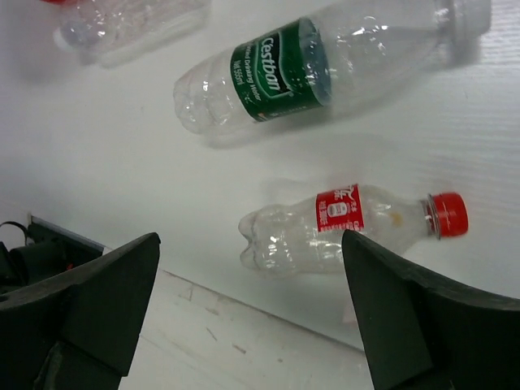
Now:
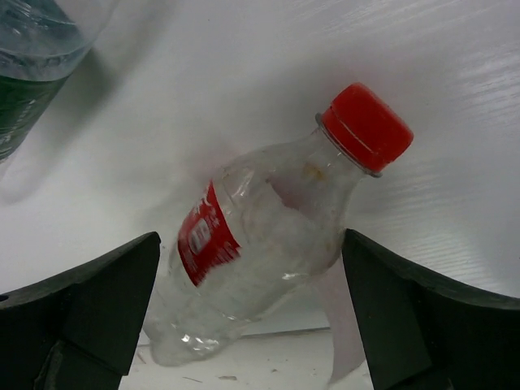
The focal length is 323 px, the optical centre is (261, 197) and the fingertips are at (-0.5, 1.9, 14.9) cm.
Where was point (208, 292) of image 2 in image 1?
[323, 238]
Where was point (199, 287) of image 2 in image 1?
[320, 232]
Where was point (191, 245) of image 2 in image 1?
[328, 210]
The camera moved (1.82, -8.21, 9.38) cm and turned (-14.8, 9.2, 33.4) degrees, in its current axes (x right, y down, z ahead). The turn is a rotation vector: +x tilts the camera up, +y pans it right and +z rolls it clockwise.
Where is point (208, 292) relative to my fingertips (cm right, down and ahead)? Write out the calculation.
In image 1: (323, 238)
Lens distortion: small
Corrected for the turn = (323, 238) rotated by (14.8, -9.2, -33.4) degrees = (262, 133)
Parallax in y = 133 - 292 = -159 px
Pixels from centre = 133 - 197 = -64 px
Depth = (focal length * move down - pixels from centre * move ahead) / parallax = (323 * (-8.21) - (-64) * 9.38) / (-159) = (-2651.83 - (-600.32)) / (-159) = -2051.51 / (-159) = 12.9 cm
Right of the camera = (x - centre x) * depth / focal length = (208 - 261) * 12.9 / 323 = -2.1 cm
Down from the camera = (y - centre y) * depth / focal length = (292 - 197) * 12.9 / 323 = 3.8 cm
Offset = (right, down, depth) - fingertips = (-2.1, 3.8, 12.9) - (-0.5, 1.9, 14.9) = (-1.6, 1.9, -2.0) cm
If I closed now, would that point be between the fingertips? maybe
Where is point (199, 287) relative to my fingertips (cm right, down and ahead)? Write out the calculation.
In image 1: (320, 232)
Lens distortion: small
Corrected for the turn = (320, 232) rotated by (14.8, -9.2, -33.4) degrees = (256, 129)
Parallax in y = 129 - 287 = -158 px
Pixels from centre = 129 - 197 = -68 px
Depth = (focal length * move down - pixels from centre * move ahead) / parallax = (323 * (-8.21) - (-68) * 9.38) / (-158) = (-2651.83 - (-637.84)) / (-158) = -2013.99 / (-158) = 12.7 cm
Right of the camera = (x - centre x) * depth / focal length = (199 - 261) * 12.7 / 323 = -2.4 cm
Down from the camera = (y - centre y) * depth / focal length = (287 - 197) * 12.7 / 323 = 3.5 cm
Offset = (right, down, depth) - fingertips = (-2.4, 3.5, 12.7) - (-0.5, 1.9, 14.9) = (-1.9, 1.6, -2.2) cm
If I closed now, would that point be between the fingertips? maybe
